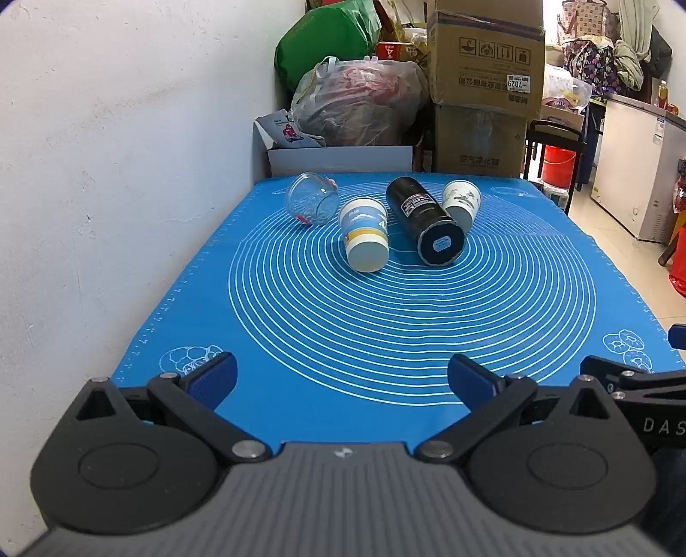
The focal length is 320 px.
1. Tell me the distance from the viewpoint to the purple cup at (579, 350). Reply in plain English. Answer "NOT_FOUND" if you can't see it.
NOT_FOUND
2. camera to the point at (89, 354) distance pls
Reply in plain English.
The camera is 26.5 cm from the point at (89, 354).
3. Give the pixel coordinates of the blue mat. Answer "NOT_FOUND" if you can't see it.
(386, 334)
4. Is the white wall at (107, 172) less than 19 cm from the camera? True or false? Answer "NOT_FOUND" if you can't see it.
False
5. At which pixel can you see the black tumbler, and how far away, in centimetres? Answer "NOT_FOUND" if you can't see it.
(426, 222), 38.4 cm
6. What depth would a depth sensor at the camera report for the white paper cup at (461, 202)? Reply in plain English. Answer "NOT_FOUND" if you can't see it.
Looks like 45.1 cm.
